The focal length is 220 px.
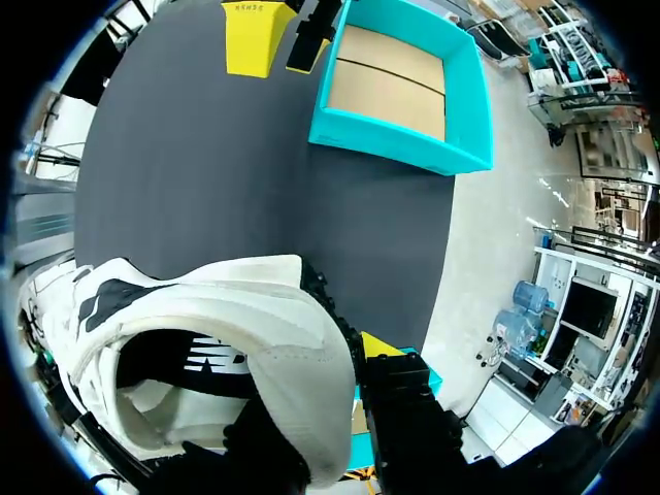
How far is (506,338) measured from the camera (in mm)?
1549

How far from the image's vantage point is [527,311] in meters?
1.644

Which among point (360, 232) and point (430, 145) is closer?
point (430, 145)

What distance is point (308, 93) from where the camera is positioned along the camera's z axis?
32.4 cm

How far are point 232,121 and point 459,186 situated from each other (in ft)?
4.802

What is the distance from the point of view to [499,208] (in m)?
1.473

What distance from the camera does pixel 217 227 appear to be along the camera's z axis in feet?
1.094

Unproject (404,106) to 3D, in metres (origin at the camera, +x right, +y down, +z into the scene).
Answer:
(0.127, -0.310, 0.367)

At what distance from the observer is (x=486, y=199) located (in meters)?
1.417

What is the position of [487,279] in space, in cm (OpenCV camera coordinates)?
(122.6, 22.2, 156.6)

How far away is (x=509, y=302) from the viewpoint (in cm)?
173.9

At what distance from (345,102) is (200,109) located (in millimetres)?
287

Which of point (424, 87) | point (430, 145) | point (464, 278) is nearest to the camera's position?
point (430, 145)

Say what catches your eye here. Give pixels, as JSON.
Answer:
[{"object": "shoe", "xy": [207, 341]}]

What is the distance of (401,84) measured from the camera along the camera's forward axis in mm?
354

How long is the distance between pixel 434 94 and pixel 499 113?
72.21 inches

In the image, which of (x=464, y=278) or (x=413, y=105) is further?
(x=464, y=278)

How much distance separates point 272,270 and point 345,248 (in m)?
0.282
